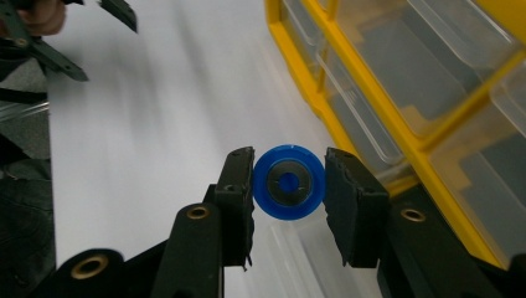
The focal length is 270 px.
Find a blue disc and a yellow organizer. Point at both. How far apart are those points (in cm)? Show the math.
Blue disc: pixel (289, 171), depth ≈ 9.0 cm
Yellow organizer: pixel (426, 52), depth ≈ 14.0 cm
Difference in the image plane ≈ 9.6 cm
Depth difference = 14.0 - 9.0 = 5.0 cm
Straight-line distance = √(difference in the image plane² + depth difference²) = √(9.6² + 5.0²) = 10.8 cm
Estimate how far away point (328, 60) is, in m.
0.234
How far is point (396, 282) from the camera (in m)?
0.062
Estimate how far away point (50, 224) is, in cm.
35.2
